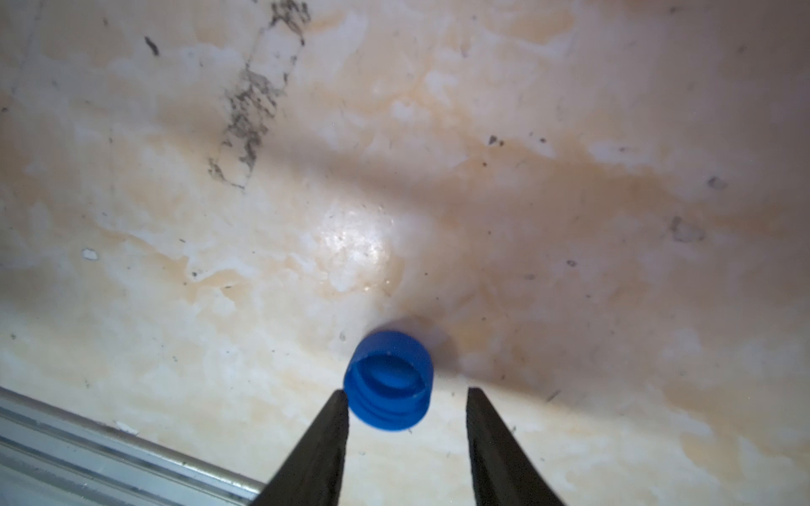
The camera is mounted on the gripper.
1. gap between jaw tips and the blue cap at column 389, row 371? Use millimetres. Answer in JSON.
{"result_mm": 16}
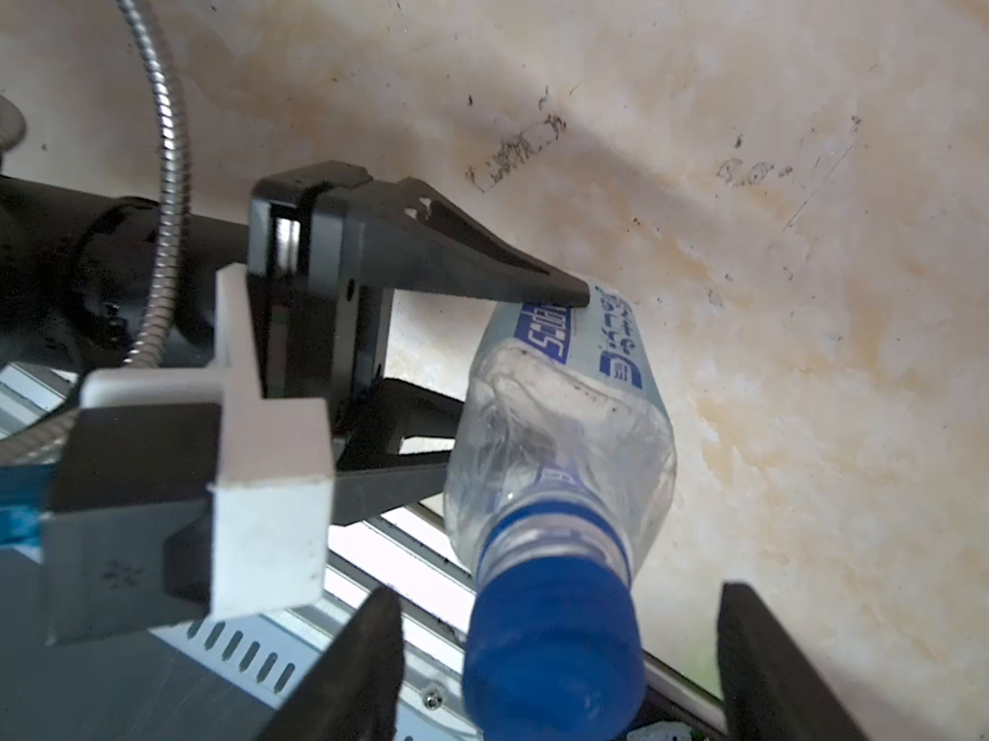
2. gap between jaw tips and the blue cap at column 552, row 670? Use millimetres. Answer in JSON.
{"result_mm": 6}
